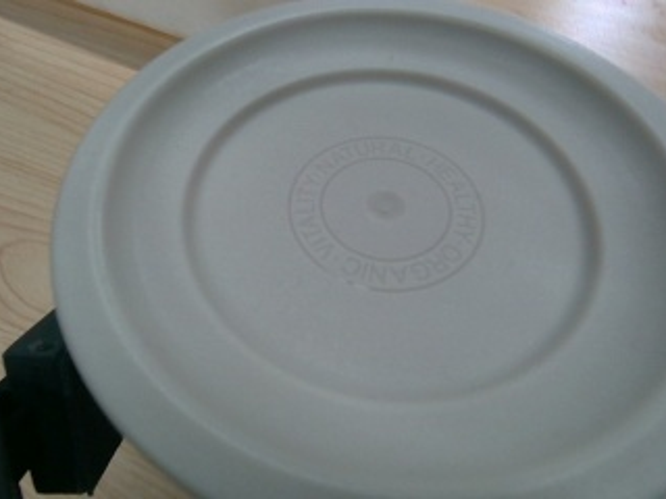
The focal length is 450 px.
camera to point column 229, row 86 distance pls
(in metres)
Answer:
Approx. 0.090 m.
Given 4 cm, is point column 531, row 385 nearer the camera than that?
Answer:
No.
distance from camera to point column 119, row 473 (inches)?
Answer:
Approx. 4.2 in.
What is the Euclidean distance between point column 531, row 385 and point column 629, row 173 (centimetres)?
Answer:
Approx. 4.4 cm.
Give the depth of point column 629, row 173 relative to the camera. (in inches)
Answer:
Approx. 3.2 in.
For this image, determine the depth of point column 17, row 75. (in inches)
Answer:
Approx. 8.3 in.
